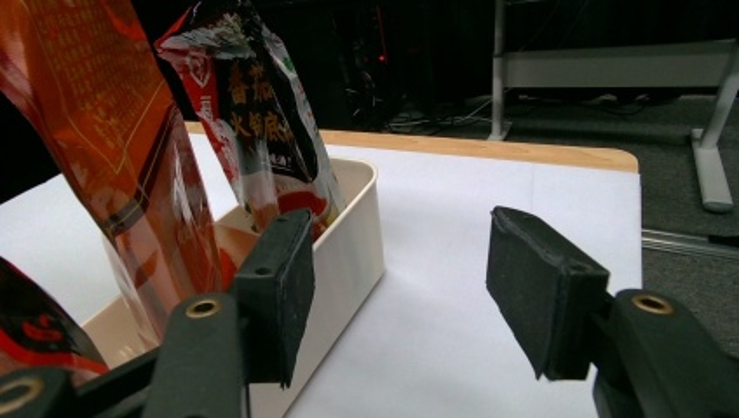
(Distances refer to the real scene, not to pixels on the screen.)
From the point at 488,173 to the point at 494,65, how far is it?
1.373 m

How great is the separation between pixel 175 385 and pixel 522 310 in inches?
2.67

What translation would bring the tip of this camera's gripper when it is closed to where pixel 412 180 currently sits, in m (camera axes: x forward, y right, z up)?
(0.296, 0.038, 0.041)

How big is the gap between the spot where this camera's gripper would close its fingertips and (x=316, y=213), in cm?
12.5

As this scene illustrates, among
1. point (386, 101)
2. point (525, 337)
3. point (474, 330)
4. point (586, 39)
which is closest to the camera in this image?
point (525, 337)

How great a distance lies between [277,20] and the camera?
4.267ft

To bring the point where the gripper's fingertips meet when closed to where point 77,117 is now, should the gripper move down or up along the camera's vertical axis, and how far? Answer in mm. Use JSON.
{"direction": "up", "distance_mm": 35}

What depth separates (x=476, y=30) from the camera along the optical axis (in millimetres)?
1868

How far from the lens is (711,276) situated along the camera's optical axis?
3.319 ft

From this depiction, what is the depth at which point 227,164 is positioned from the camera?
30.0 centimetres

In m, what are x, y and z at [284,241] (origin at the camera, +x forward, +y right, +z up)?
(0.086, -0.019, -0.007)

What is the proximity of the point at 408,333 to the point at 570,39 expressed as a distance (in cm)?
185.8

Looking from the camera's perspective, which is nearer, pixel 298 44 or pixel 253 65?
pixel 253 65

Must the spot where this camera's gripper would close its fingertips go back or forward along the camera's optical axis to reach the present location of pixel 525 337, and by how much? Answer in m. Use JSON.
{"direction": "back", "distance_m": 0.030}

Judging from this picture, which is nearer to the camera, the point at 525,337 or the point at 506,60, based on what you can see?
the point at 525,337

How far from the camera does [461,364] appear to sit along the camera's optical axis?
0.768 ft

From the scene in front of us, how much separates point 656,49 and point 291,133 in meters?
1.639

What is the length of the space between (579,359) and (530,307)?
0.042ft

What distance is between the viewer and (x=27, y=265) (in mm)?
407

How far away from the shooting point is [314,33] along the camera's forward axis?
5.201ft

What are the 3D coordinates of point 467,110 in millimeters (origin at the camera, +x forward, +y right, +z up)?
(2050, 542, 543)

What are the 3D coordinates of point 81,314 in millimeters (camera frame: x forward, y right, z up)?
(331, -253, -92)

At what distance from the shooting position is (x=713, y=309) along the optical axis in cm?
93.8

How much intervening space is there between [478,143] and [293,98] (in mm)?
338

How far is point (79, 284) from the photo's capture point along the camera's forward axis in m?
0.365

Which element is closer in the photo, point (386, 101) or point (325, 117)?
point (325, 117)

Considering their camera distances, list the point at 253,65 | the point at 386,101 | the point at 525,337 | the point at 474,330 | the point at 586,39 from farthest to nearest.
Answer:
the point at 386,101
the point at 586,39
the point at 474,330
the point at 253,65
the point at 525,337
